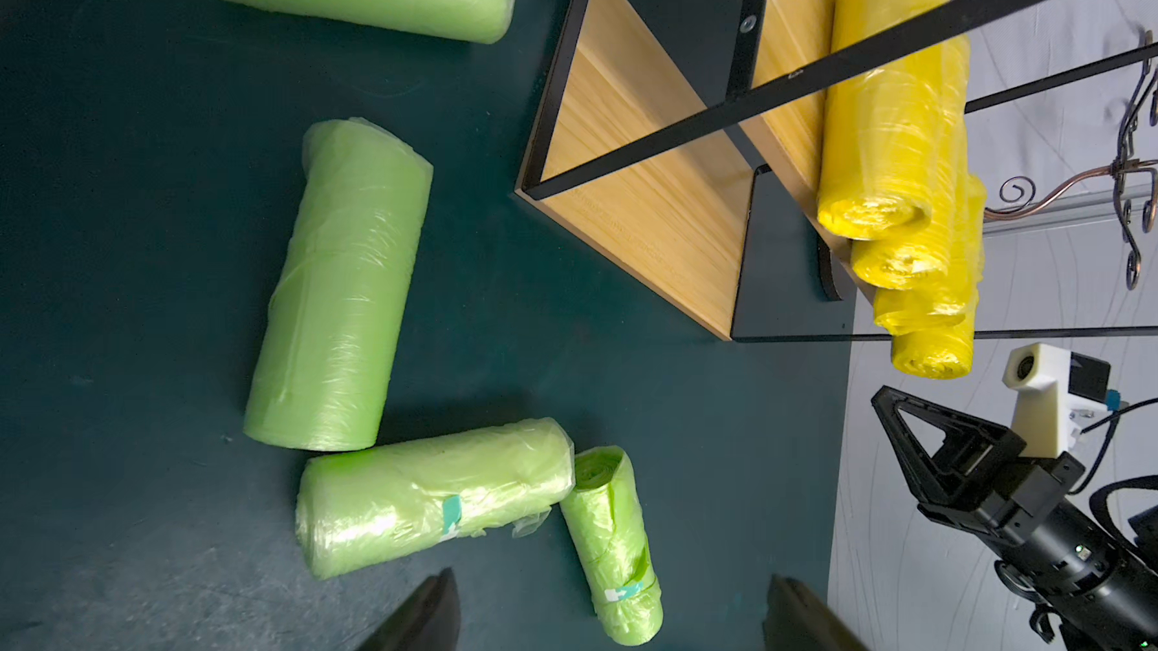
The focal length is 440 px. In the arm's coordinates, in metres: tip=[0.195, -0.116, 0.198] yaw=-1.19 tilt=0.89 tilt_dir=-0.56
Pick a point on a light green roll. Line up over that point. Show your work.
Light green roll: at (385, 500)
Going straight down, the gripper lands at: (385, 476)
Error right in the image ≈ -0.001 m
Error up in the image ≈ -0.009 m
Image right, in the arm's axes = (cos(yaw), sin(yaw)) = (cos(-1.19), sin(-1.19)) = (0.372, -0.928)
Image up, in the arm's axes = (-sin(yaw), cos(yaw)) = (0.928, 0.372)
Move = error right × image right + error up × image up = -0.001 × (0.372, -0.928) + (-0.009) × (0.928, 0.372) = (-0.009, -0.002) m
Goal = tip + move = (0.195, -0.116) + (-0.009, -0.002) = (0.186, -0.118) m
Length of the move = √((-0.009)² + (-0.002)²) = 0.009 m
Lined up before moving (within 0.02 m)? 0.009 < 0.02, so yes
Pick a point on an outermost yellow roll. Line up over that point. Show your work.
Outermost yellow roll: at (882, 120)
Going straight down, the gripper lands at: (385, 476)
Error right in the image ≈ 0.161 m
Error up in the image ≈ 0.152 m
Image right, in the arm's axes = (cos(yaw), sin(yaw)) = (cos(-1.19), sin(-1.19)) = (0.372, -0.928)
Image up, in the arm's axes = (-sin(yaw), cos(yaw)) = (0.928, 0.372)
Move = error right × image right + error up × image up = 0.161 × (0.372, -0.928) + 0.152 × (0.928, 0.372) = (0.201, -0.093) m
Goal = tip + move = (0.195, -0.116) + (0.201, -0.093) = (0.396, -0.209) m
Length of the move = √(0.201² + (-0.093)²) = 0.221 m
Lined up before moving (within 0.02 m)? 0.221 ≥ 0.02, so no
